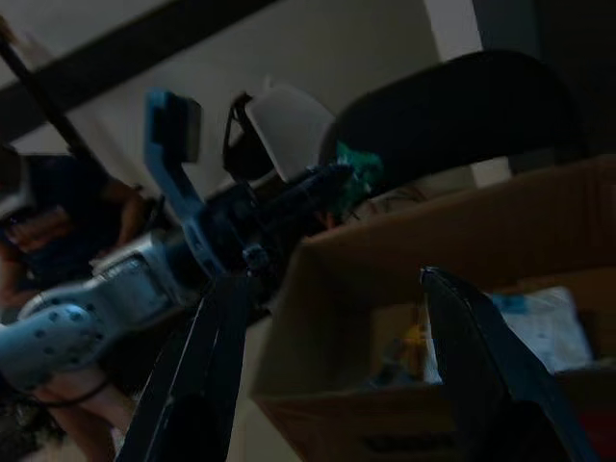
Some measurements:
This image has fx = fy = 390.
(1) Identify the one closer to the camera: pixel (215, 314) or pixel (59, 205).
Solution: Looks like pixel (215, 314).
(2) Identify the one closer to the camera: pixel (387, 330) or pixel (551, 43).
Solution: Looks like pixel (387, 330).
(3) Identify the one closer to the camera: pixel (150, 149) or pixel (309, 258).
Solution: Looks like pixel (150, 149).
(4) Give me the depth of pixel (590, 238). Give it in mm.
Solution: Around 512 millimeters.
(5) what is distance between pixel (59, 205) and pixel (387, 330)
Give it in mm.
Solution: About 1144 millimeters apart.
